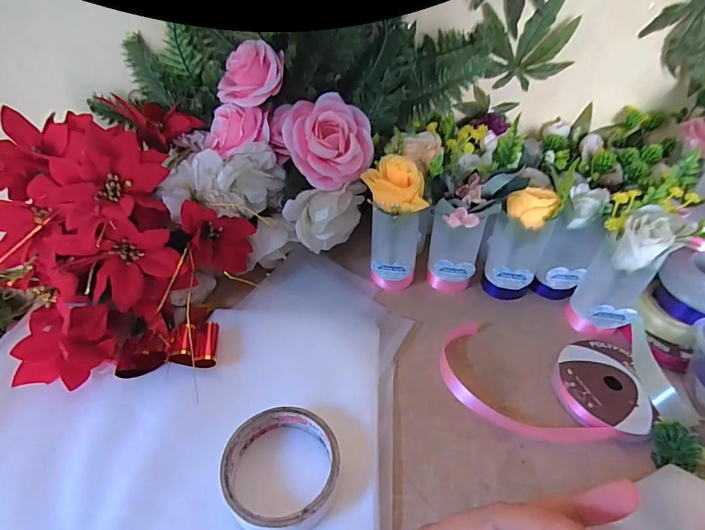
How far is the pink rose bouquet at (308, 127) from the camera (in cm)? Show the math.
Opposite edges: (229, 56), (363, 172)
Physical span ≈ 19.1 cm
Apparent span = √((363 − 229)² + (172 − 56)²) = 177 px
Focal length ≈ 400 px
Depth = focal length × physical span ÷ apparent span = 400 × 19.1 ÷ 177 = 43.2 cm
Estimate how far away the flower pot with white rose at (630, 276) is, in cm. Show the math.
Opposite edges: (665, 207), (579, 331)
Physical span ≈ 15.2 cm
Apparent span = √((665 − 579)² + (331 − 207)²) = 151 px
Depth = focal length × physical span ÷ apparent span = 400 × 15.2 ÷ 151 = 40.3 cm
